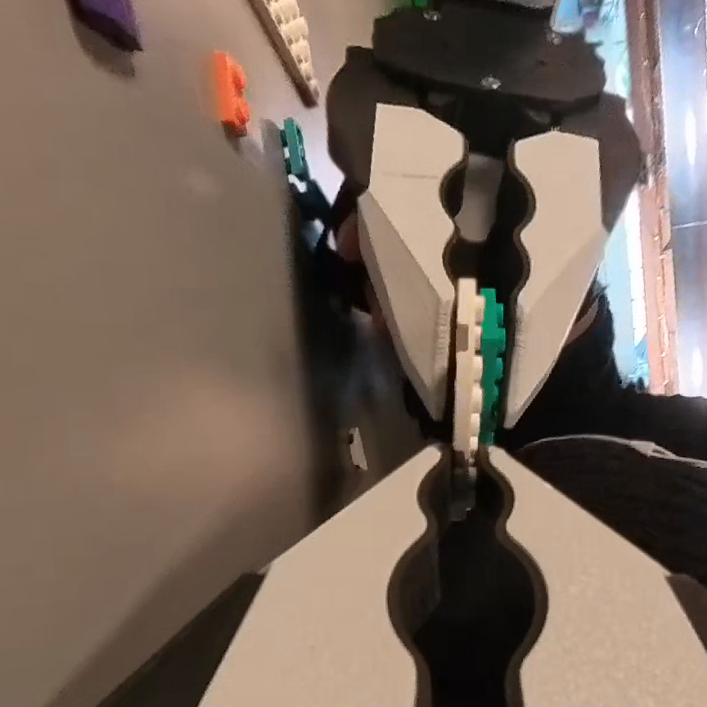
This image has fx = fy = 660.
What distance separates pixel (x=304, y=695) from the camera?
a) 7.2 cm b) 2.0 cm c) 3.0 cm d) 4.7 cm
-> a
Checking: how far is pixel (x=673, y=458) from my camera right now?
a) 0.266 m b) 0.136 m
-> a
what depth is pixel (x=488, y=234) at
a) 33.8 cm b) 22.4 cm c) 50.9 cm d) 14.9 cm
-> b
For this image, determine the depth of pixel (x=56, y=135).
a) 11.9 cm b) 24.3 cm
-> a
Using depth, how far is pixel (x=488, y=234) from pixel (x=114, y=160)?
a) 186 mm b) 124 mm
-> b
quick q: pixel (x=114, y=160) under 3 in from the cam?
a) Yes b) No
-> b
